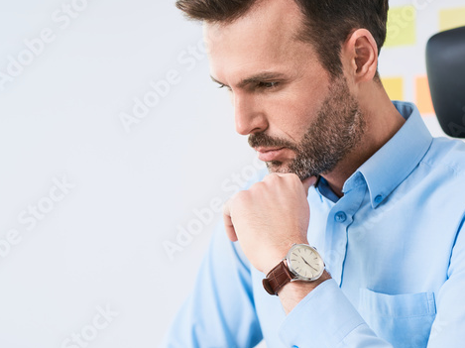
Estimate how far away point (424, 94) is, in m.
1.904
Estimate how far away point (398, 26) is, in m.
1.910
